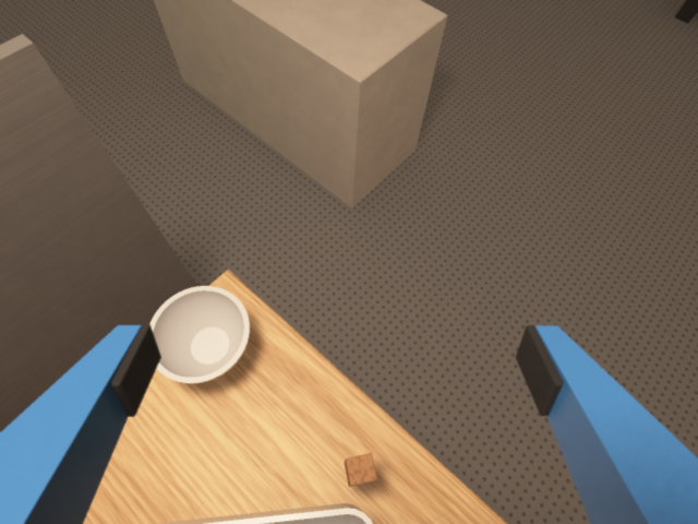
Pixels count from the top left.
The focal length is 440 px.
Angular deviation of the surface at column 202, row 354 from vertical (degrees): 90°
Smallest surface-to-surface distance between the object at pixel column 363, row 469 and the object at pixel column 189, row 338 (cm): 13 cm
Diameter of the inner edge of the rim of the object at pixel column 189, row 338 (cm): 8 cm
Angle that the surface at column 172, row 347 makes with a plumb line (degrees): 33°
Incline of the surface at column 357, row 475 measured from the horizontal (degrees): 0°
